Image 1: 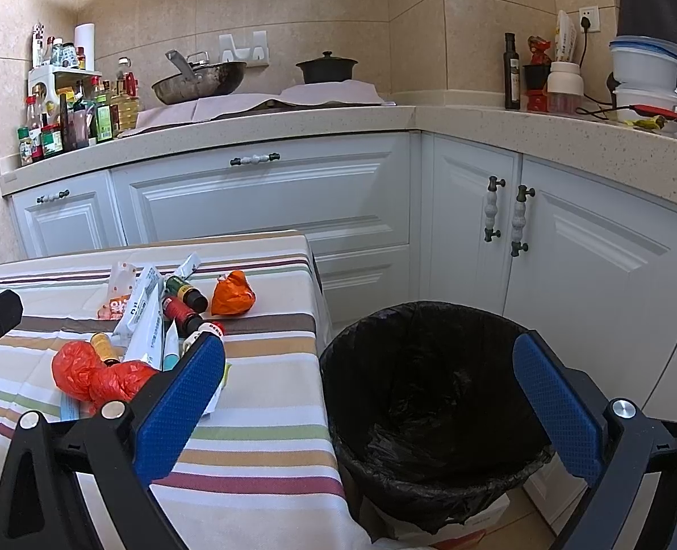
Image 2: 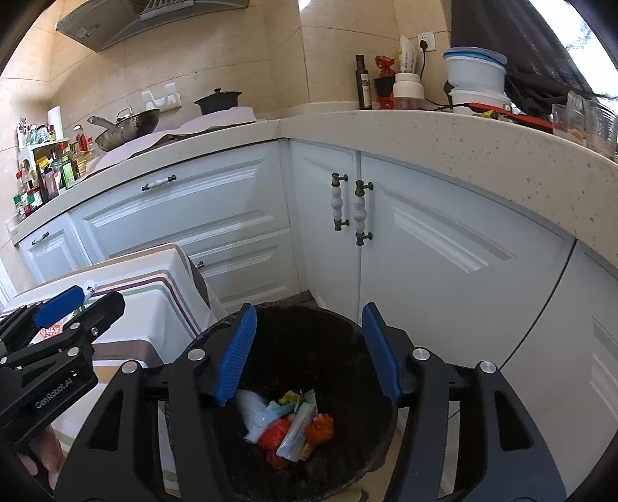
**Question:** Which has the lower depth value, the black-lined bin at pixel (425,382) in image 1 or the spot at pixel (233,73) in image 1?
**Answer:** The black-lined bin at pixel (425,382) in image 1

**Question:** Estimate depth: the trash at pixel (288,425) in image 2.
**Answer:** Approximately 307 millimetres

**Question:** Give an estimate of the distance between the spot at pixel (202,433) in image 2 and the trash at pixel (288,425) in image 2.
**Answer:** Approximately 356 millimetres

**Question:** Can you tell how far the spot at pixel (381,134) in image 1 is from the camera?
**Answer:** Approximately 807 millimetres

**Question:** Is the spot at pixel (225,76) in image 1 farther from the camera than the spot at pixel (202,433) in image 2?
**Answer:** Yes

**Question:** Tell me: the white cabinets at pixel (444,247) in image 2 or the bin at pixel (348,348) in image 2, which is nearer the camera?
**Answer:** The white cabinets

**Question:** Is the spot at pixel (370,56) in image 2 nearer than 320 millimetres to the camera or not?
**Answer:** No

